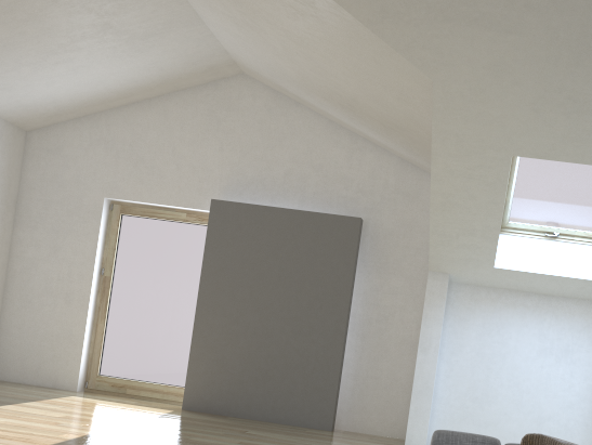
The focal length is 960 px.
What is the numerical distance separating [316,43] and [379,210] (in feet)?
10.2

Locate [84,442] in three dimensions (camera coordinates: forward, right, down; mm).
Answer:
(6597, -1442, 1503)

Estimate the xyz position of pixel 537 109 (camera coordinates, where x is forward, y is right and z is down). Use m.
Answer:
(6.69, 1.68, -0.78)

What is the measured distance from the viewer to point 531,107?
668 centimetres

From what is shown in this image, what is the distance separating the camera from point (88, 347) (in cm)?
1084

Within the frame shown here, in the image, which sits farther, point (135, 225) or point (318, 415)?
point (135, 225)

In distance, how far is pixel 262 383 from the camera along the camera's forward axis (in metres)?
9.98

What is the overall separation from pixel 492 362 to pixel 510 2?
165 inches

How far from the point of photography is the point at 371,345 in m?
10.2

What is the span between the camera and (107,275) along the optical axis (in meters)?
11.0

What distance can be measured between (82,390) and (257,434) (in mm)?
3046

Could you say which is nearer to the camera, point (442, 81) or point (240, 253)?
point (442, 81)

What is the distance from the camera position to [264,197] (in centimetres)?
1059

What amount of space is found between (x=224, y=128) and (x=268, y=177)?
28.8 inches

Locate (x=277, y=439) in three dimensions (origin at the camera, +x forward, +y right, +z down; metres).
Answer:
(8.38, -0.17, 1.91)

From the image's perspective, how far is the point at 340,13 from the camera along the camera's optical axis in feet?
21.0

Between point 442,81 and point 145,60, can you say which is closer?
point 442,81

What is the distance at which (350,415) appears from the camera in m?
10.1

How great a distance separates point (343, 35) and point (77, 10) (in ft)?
9.05

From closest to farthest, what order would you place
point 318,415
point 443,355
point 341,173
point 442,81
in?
point 442,81, point 443,355, point 318,415, point 341,173

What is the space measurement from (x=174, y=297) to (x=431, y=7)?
18.6ft

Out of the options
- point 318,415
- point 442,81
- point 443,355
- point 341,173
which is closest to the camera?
point 442,81

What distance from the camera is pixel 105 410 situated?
8.93 m
